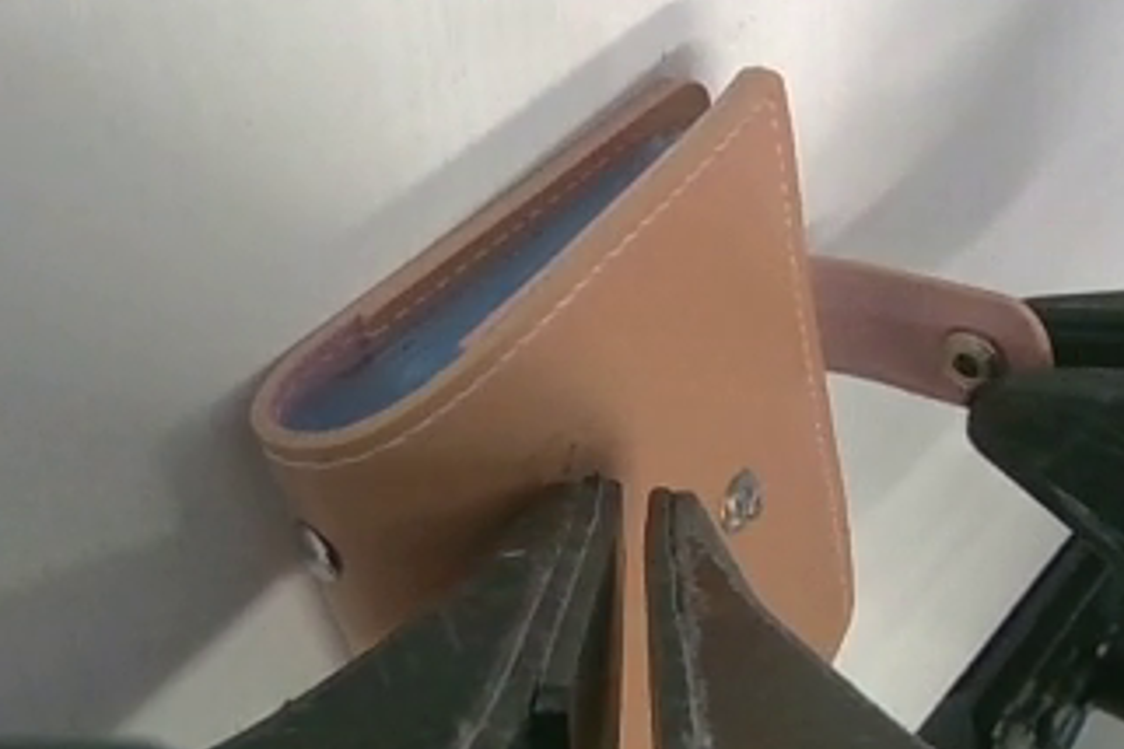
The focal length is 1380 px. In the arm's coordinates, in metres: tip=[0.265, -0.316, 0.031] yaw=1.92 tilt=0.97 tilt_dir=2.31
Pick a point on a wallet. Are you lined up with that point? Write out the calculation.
Wallet: at (635, 323)
Where the gripper would land, going straight down: (461, 420)
Error right in the picture: about 0.010 m
Error up in the picture: about 0.016 m
Picture right, in the arm's axes = (cos(yaw), sin(yaw)) = (cos(1.92), sin(1.92)) = (-0.342, 0.940)
Picture up, in the arm's axes = (-sin(yaw), cos(yaw)) = (-0.940, -0.342)
Move = error right * picture right + error up * picture up = 0.010 * (-0.342, 0.940) + 0.016 * (-0.940, -0.342) = (-0.018, 0.004) m
Goal = tip + move = (0.265, -0.316) + (-0.018, 0.004) = (0.247, -0.312) m
Distance to move = sqrt((-0.018)^2 + 0.004^2) = 0.018 m
Lined up (within 0.02 m)? 0.018 < 0.02, so yes
